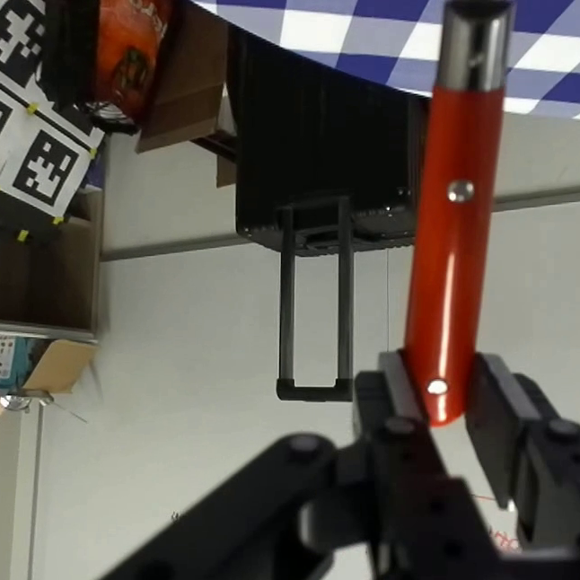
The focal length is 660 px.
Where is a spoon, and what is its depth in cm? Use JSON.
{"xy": [457, 206], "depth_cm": 14.5}
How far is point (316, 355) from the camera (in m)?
1.548
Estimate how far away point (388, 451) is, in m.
0.120
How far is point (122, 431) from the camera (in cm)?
188.8
